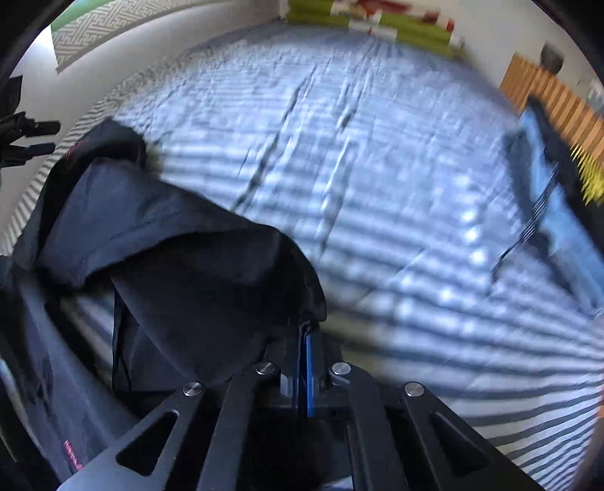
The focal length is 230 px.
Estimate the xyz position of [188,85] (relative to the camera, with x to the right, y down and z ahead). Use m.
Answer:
(-0.223, -0.344, 0.322)

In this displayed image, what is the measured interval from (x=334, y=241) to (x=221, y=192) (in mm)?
111

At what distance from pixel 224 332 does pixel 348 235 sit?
11.2 centimetres

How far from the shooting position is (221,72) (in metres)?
0.331

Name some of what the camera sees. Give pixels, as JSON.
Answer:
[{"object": "black pants", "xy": [181, 264]}]

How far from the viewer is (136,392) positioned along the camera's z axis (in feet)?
0.401

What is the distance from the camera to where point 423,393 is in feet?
0.201

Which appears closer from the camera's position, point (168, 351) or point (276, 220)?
point (168, 351)

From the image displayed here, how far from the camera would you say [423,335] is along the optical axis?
0.139m

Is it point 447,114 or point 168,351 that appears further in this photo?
point 447,114

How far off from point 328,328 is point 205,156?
0.683 feet

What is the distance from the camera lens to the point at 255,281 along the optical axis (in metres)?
0.133

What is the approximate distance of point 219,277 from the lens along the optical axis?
0.133 metres

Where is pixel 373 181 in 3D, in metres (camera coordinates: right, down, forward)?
(0.065, -0.072, 0.194)

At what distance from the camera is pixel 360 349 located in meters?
0.141

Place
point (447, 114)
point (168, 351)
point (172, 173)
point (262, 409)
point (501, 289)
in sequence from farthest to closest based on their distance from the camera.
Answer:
point (447, 114) > point (172, 173) > point (501, 289) > point (168, 351) > point (262, 409)

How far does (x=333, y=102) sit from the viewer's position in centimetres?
25.1

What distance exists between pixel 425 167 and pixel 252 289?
0.200 m
